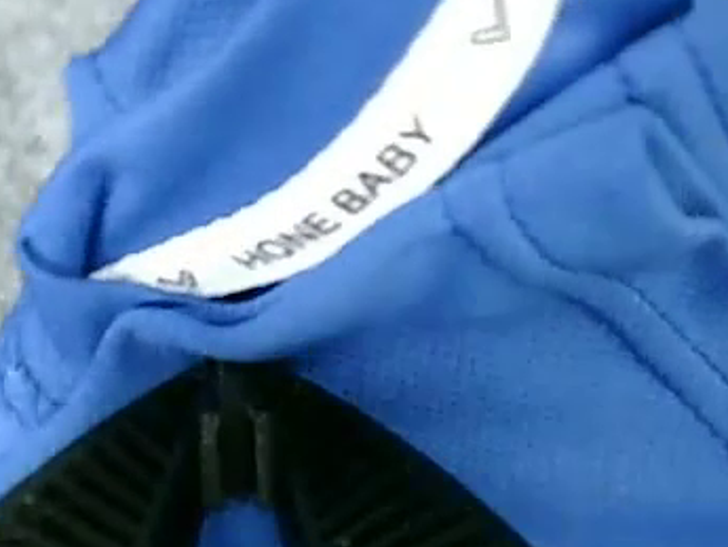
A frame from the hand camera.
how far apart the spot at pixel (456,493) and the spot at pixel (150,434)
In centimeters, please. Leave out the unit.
3.6
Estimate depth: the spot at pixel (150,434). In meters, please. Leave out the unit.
0.113
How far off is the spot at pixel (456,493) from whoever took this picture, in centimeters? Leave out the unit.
10.4
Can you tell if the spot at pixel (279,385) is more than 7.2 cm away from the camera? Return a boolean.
True
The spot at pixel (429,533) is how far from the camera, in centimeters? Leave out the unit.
9.8
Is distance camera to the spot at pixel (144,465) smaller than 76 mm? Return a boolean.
False
